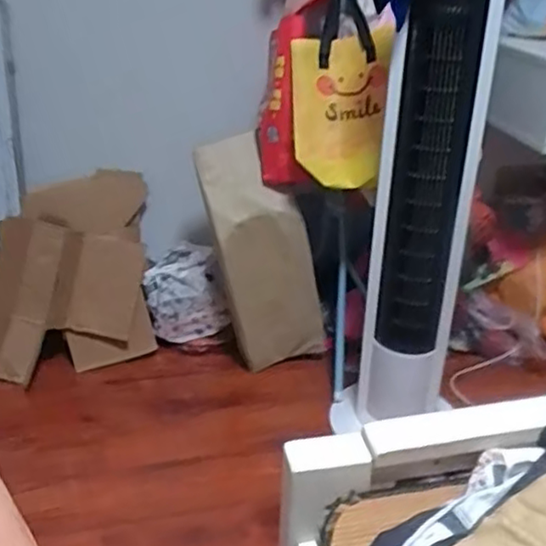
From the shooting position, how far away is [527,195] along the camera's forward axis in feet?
6.026

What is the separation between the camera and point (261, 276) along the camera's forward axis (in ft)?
5.136

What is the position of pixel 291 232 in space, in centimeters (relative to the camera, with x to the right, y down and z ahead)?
(4.2, -9.2, 149.3)

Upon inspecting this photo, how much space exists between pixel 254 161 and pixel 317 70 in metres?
0.229

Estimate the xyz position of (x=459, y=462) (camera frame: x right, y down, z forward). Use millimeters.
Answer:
(225, 228, 808)

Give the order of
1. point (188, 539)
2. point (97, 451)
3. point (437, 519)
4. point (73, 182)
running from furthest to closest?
point (73, 182), point (97, 451), point (188, 539), point (437, 519)

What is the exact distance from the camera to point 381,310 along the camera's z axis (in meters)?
1.332

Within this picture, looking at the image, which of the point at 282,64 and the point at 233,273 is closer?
the point at 282,64

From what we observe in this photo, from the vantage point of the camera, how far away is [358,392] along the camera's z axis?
1.496 meters

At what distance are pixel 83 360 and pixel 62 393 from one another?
9.7 centimetres

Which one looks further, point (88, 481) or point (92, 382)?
point (92, 382)

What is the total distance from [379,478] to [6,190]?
1.107 metres

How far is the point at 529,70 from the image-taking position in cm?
132.8

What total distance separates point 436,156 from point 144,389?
938 mm

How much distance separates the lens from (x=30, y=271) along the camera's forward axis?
1.576 m

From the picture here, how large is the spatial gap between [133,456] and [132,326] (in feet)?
1.200

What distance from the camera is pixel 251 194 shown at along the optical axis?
56.93 inches

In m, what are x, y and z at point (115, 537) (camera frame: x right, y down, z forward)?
(-0.290, 0.488, 1.234)

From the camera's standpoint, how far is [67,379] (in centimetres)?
165.2

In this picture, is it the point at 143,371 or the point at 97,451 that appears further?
the point at 143,371

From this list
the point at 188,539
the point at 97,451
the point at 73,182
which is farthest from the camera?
the point at 73,182

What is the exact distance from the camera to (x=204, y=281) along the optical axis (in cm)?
165.8

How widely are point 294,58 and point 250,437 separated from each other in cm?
80.1
